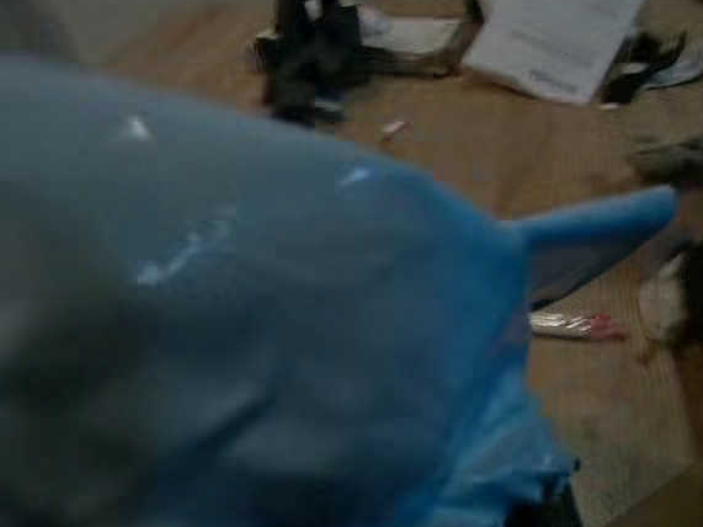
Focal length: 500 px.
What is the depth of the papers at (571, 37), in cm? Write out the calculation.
Physical size ~ 10.7 cm
Edge pixels: (484, 20), (621, 47)
Size in pixels = sqrt((621 - 484)**2 + (47 - 20)**2) = 140 px
Depth = focal length * physical size / size in pixels = 500 * 10.7 / 140 = 38.2 cm
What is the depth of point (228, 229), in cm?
5.8
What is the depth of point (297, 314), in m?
0.060
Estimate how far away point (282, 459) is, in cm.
6.0
